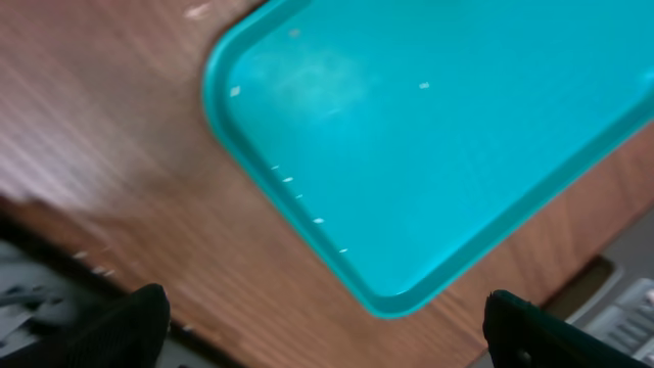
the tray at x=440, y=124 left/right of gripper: right
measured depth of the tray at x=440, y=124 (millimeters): 279
